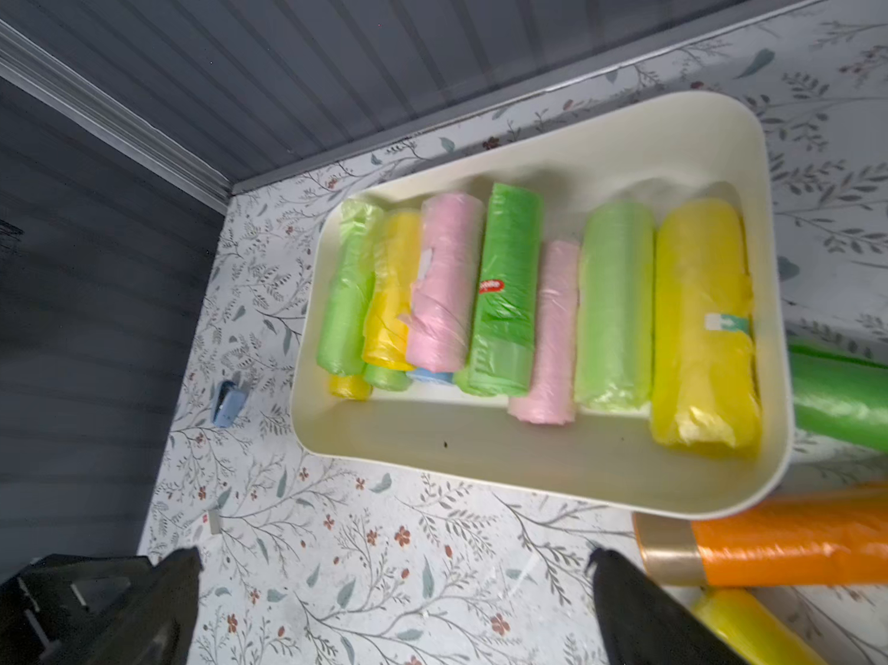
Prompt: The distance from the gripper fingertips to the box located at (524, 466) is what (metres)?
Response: Roughly 0.259 meters.

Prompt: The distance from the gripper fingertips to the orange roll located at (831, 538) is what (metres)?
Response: Roughly 0.249 meters.

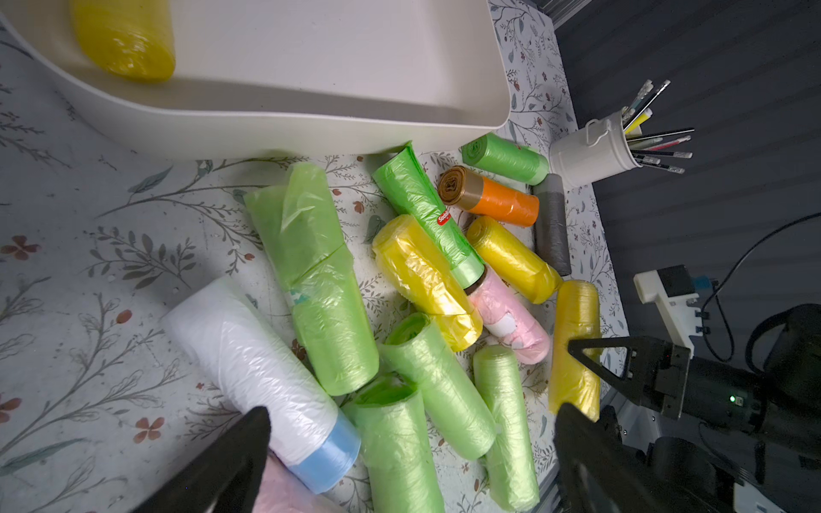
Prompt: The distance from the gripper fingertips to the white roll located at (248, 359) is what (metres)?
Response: Roughly 0.121 meters.

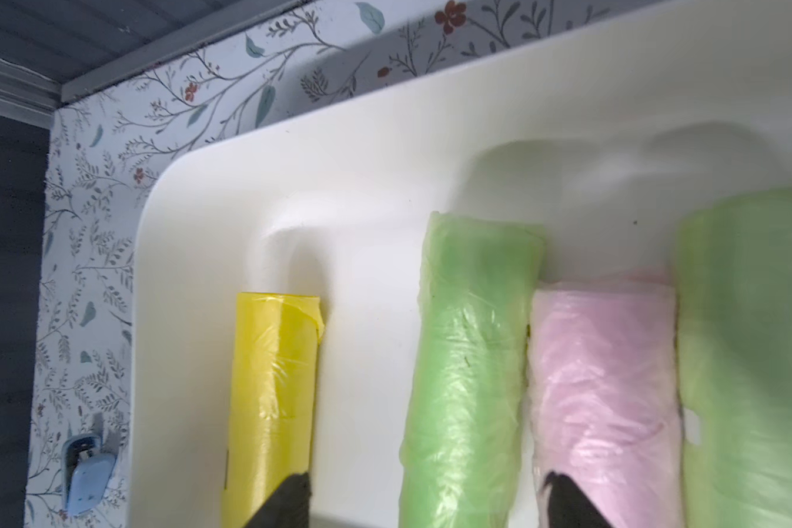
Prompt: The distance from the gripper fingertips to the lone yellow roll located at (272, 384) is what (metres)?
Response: Roughly 0.144 meters.

